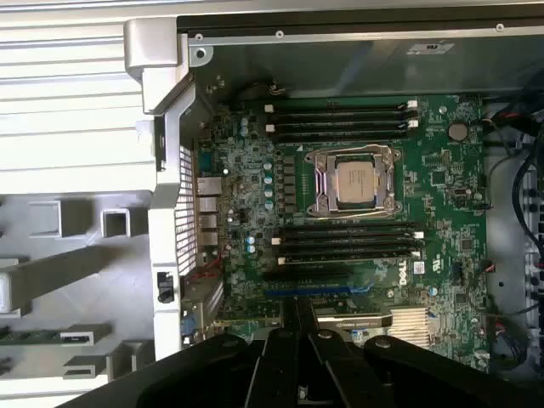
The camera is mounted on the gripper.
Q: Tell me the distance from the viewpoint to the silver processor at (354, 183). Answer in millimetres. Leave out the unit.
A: 350
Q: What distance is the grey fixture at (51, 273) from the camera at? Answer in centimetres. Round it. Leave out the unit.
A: 29
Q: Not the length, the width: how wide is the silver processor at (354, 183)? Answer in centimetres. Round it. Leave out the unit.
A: 4
